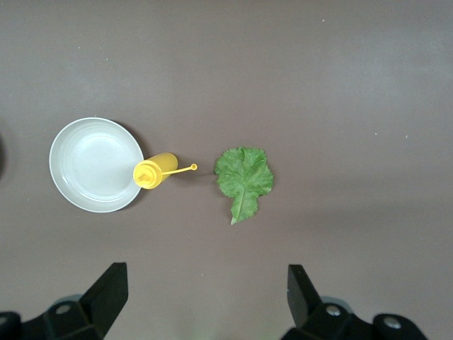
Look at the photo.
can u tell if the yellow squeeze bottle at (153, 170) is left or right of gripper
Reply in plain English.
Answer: In this image, the yellow squeeze bottle at (153, 170) sits on the gripper's left.
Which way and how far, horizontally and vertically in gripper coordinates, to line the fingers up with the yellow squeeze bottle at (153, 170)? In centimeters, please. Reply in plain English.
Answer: The in-plane displacement from the gripper axis to the yellow squeeze bottle at (153, 170) amounts to 10 centimeters left and 3 centimeters up.
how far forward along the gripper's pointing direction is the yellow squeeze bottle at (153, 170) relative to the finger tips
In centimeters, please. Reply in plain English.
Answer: Along where the gripper points, the separation between its tips and the yellow squeeze bottle at (153, 170) is 27 centimeters.
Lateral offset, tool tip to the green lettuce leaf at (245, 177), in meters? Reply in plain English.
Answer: Seen from the wrist camera, the green lettuce leaf at (245, 177) is offset from the fingertips by 0.05 meters right.
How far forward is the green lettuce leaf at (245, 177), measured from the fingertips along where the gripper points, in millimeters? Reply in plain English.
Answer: Moving straight along its axis, the tool tip reaches the level of the green lettuce leaf at (245, 177) after 408 millimeters.
